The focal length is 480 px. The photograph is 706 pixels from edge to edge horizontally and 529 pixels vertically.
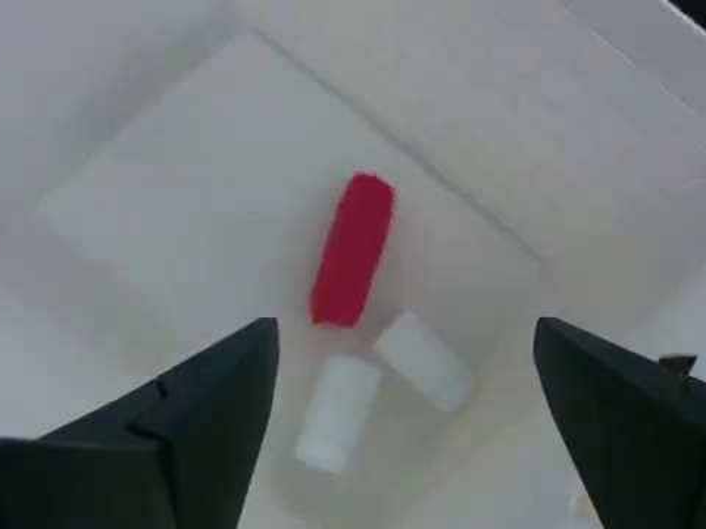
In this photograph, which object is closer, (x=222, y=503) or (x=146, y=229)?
(x=222, y=503)

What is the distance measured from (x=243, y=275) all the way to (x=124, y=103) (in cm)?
14.7

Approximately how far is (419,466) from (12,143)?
34.6 centimetres

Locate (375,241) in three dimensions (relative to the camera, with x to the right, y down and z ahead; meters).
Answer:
(0.017, -0.017, 0.355)

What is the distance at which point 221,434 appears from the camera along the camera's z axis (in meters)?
0.073

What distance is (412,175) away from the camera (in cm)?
39.7

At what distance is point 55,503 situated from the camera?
4.0 cm

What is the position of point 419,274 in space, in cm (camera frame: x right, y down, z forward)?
(5.4, 0.8, 38.2)

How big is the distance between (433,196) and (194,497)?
1.156ft

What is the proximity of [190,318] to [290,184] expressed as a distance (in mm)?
127

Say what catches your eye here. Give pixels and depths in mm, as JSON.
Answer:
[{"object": "red cylinder", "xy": [355, 268], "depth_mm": 348}]

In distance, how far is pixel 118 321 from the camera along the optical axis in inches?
13.51

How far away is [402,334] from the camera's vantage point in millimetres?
369

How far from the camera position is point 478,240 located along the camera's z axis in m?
0.391

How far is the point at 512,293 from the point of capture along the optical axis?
0.386m

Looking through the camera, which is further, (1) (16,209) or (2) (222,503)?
(1) (16,209)

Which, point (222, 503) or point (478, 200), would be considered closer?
point (222, 503)

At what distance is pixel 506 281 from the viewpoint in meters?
0.387
